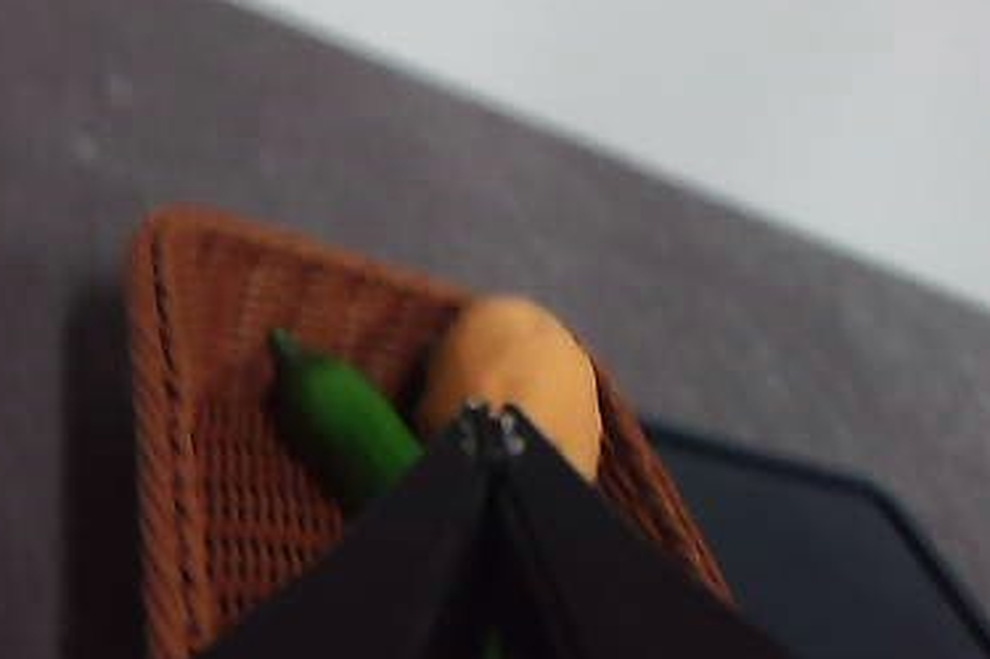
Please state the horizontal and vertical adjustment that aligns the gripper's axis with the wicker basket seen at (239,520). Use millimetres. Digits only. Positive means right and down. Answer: [-78, 151]
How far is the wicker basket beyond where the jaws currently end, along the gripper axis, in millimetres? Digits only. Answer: 200
